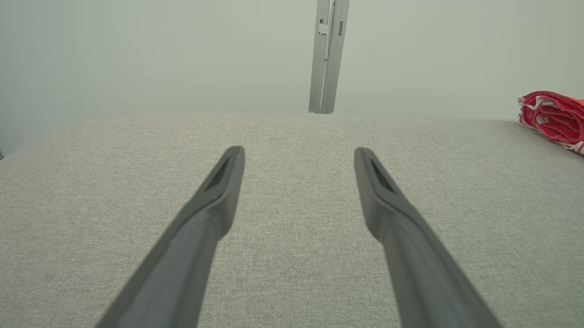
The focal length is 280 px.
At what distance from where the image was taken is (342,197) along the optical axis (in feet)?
0.994

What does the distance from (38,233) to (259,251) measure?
0.687ft

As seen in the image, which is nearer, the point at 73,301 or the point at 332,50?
the point at 73,301

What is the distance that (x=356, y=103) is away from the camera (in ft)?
2.717

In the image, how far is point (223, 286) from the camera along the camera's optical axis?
0.222 metres

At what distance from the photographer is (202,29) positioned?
0.680m

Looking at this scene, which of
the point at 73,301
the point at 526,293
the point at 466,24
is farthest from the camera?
the point at 466,24

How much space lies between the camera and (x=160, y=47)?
0.697m

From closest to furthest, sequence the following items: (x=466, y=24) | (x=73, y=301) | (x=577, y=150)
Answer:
(x=73, y=301), (x=577, y=150), (x=466, y=24)

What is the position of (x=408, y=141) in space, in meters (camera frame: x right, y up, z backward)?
(0.179, 0.035, -0.416)

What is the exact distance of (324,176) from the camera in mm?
333

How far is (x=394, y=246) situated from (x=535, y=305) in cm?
23.9

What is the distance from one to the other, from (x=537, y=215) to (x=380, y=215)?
1.061 ft

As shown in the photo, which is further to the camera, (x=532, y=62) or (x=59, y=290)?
(x=532, y=62)

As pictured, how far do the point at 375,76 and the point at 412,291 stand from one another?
0.801 m

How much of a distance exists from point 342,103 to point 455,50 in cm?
35.2

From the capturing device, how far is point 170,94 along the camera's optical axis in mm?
774

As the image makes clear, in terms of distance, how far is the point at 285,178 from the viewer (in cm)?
32.6

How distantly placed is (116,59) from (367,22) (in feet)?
2.257

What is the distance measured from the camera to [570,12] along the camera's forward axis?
2.326ft

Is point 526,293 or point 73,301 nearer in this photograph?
point 73,301

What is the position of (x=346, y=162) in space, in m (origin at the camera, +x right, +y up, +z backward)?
(0.071, 0.003, -0.357)

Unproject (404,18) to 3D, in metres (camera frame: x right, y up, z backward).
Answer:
(0.303, 0.389, -0.696)
